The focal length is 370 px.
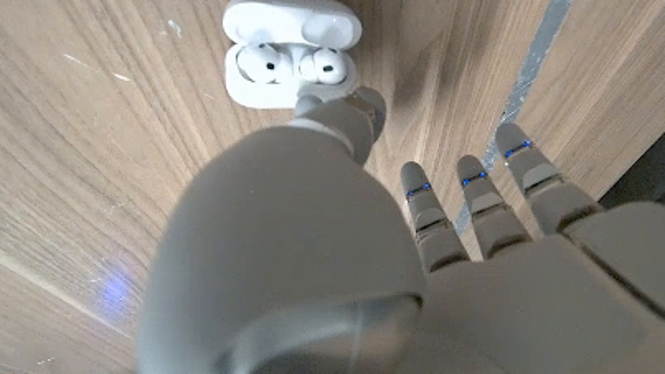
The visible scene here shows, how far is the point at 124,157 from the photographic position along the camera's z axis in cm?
21.6

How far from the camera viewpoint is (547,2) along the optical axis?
0.20m

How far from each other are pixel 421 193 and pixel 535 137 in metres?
0.24

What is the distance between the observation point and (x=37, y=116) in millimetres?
185

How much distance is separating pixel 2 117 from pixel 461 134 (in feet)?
0.86

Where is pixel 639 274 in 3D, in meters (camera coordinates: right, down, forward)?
(0.055, 0.014, 0.058)

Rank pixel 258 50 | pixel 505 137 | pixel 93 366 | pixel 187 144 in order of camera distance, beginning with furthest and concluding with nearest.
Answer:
pixel 93 366
pixel 187 144
pixel 258 50
pixel 505 137

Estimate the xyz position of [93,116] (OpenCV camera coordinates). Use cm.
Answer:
(-11.0, -3.1, 19.2)

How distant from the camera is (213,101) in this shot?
0.20 meters

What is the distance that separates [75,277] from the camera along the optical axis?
29.2 cm

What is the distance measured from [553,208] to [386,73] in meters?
0.14

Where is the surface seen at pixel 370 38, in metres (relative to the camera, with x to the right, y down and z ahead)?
(0.021, -0.072, 0.191)

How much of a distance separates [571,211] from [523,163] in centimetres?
3.0

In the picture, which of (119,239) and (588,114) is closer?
(119,239)

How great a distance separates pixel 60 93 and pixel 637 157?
0.56 metres

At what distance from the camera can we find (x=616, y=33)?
0.23 metres

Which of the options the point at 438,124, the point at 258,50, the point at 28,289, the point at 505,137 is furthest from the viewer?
the point at 28,289

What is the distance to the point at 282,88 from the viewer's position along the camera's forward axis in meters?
0.17

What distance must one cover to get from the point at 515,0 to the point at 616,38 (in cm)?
11.5

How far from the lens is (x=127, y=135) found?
20.6 centimetres

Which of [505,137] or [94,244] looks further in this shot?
[94,244]

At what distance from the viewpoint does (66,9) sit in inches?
6.01

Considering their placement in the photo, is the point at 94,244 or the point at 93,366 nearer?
the point at 94,244
